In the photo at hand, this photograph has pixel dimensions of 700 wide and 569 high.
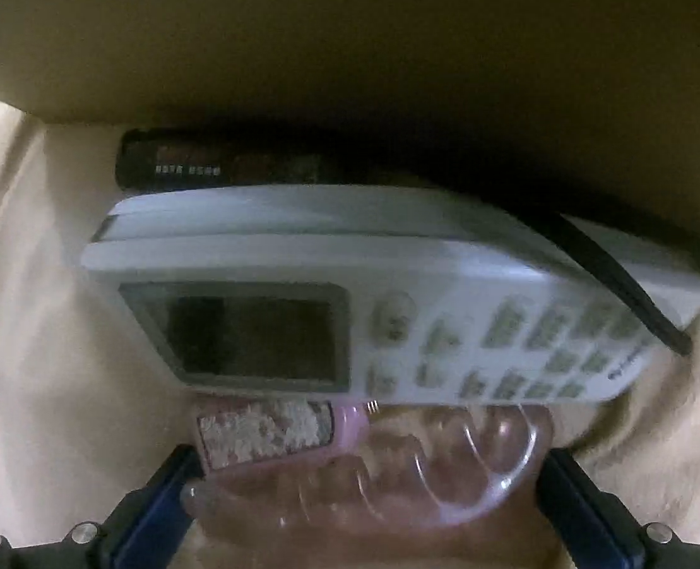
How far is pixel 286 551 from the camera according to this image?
8.3 centimetres

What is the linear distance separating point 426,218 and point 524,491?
0.074 meters

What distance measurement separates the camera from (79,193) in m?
0.108

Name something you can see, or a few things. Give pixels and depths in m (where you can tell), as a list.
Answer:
- clear pink hair clip [378,470]
- remote [378,317]: 0.060 m

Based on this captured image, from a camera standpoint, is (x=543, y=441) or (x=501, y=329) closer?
(x=501, y=329)

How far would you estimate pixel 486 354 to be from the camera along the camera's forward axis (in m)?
0.065

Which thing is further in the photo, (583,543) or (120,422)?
(120,422)

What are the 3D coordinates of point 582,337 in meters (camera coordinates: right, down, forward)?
(0.041, 0.008, 0.060)

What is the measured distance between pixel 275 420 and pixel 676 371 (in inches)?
4.20

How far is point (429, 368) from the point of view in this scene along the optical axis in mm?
69

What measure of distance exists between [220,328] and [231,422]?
34 millimetres

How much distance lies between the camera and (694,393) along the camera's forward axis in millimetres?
73

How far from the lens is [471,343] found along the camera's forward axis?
0.063 meters

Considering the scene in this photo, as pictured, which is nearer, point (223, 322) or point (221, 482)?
point (223, 322)

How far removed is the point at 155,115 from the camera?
0.343 ft

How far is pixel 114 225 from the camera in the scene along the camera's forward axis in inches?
2.31

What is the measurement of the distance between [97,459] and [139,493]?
35mm

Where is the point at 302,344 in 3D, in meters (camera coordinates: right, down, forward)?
(-0.008, 0.010, 0.066)
